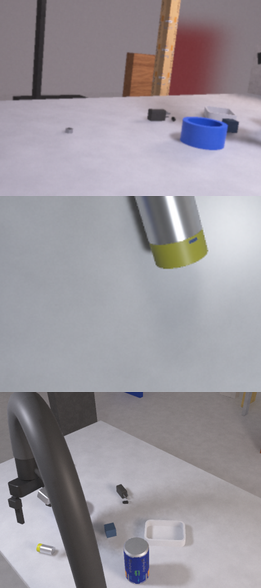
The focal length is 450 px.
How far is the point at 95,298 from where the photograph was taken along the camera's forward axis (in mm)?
237

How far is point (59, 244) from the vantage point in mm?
225

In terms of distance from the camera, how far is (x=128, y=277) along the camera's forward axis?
0.23 m

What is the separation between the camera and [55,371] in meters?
0.25

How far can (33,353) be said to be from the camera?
247mm

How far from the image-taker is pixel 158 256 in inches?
8.19

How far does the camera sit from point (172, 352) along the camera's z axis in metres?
0.25

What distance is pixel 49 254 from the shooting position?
227 millimetres
